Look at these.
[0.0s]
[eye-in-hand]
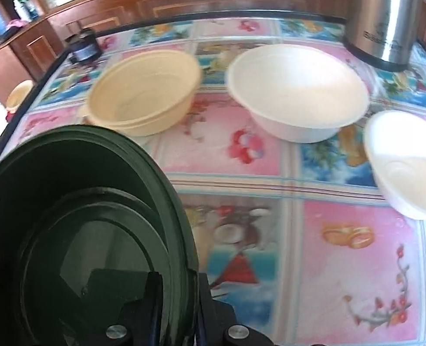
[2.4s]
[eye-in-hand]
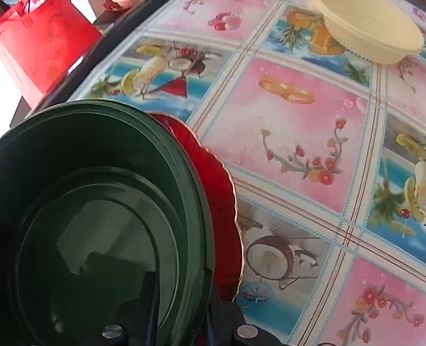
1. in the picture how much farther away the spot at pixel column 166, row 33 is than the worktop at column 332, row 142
84 mm.
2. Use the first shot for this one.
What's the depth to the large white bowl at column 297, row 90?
323 mm.
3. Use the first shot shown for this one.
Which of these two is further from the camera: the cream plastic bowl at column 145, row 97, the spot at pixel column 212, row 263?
The cream plastic bowl at column 145, row 97.
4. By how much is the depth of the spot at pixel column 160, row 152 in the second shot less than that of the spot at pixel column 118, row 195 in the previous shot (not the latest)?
48 mm.
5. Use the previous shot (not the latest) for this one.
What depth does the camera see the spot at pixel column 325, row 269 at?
199 mm.
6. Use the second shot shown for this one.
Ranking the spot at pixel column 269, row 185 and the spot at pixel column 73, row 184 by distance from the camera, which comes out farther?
The spot at pixel column 269, row 185.
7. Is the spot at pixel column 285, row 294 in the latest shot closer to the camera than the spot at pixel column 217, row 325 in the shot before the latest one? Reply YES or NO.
NO.
